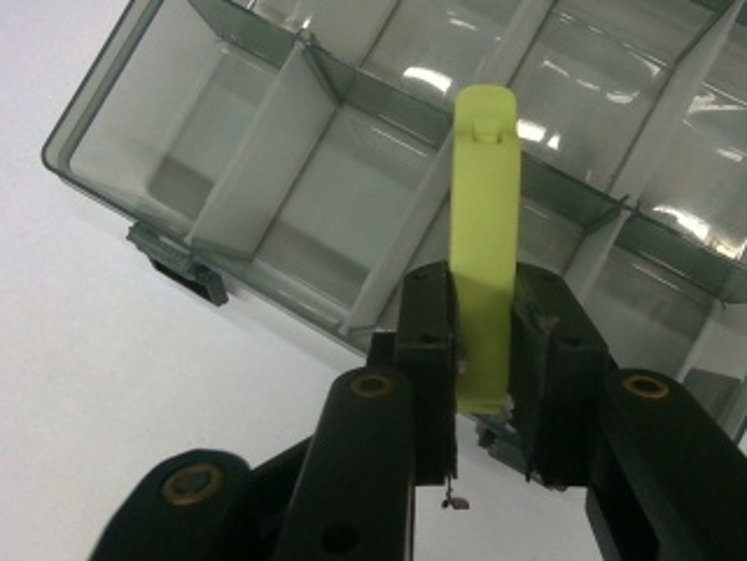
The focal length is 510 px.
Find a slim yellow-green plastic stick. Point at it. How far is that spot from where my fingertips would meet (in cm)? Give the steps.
Where the fingertips would meet: at (468, 309), depth ≈ 11.2 cm
Slim yellow-green plastic stick: at (486, 139), depth ≈ 8.4 cm
Forward = object depth - fingertip depth = 8.4 - 11.2 = -2.8 cm
Right of the fingertips ≈ 0.1 cm
Down from the fingertips ≈ -3.0 cm
Total distance = √(forward² + right² + down²) = √((-2.8)² + 0.1² + (-3.0)²) = 4.1 cm
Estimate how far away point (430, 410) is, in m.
0.07
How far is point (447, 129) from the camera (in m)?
0.14
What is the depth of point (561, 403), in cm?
7.3
